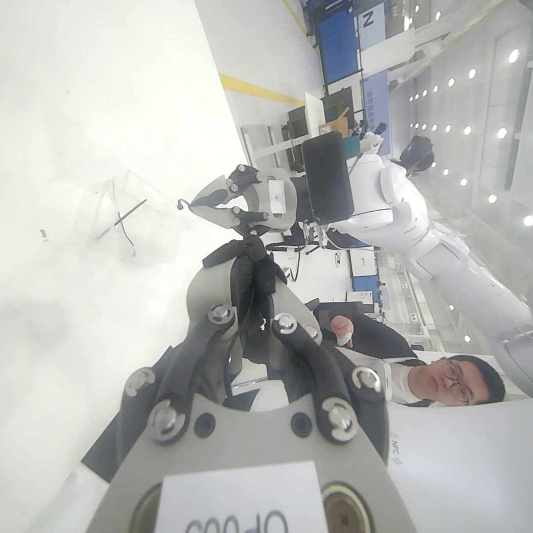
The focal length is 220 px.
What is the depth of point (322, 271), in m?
3.739
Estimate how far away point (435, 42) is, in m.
4.412
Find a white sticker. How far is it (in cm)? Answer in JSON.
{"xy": [274, 498], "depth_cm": 4.7}
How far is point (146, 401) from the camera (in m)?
0.069
